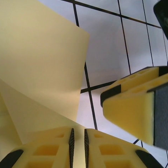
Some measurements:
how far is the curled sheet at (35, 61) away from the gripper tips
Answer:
Close to 7.0 cm.
